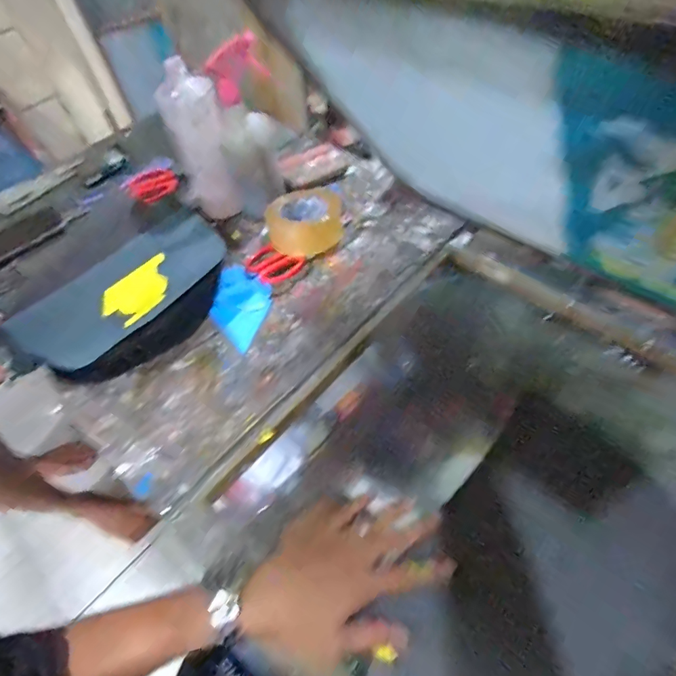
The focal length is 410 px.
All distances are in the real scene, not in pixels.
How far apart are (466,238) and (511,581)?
486 millimetres

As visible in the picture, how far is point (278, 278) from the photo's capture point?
627 mm

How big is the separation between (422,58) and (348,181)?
0.866 ft

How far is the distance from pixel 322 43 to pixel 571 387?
0.498 metres

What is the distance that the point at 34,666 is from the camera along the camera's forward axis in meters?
0.301

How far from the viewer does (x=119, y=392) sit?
0.536 metres

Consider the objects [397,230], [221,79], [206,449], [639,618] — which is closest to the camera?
[639,618]

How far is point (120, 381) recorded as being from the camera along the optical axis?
546mm

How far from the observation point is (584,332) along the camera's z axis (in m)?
0.545

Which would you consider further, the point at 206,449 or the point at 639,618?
the point at 206,449

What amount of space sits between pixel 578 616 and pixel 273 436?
34.7cm

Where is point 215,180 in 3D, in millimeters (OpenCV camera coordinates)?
(-207, -265, 687)

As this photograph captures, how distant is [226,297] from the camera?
60.8 cm

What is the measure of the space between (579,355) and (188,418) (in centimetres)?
50.2

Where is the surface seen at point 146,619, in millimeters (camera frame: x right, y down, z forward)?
(-152, 223, 324)

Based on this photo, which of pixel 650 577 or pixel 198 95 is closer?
pixel 650 577

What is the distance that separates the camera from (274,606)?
13.68 inches

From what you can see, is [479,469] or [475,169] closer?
[479,469]

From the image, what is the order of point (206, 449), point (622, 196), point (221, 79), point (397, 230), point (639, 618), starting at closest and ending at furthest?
point (622, 196) < point (639, 618) < point (206, 449) < point (221, 79) < point (397, 230)

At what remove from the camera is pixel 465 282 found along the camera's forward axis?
0.608 meters

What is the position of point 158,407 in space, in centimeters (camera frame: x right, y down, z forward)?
(-22.9, 8.8, 52.0)

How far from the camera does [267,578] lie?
35.6cm

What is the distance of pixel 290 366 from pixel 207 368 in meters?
0.112
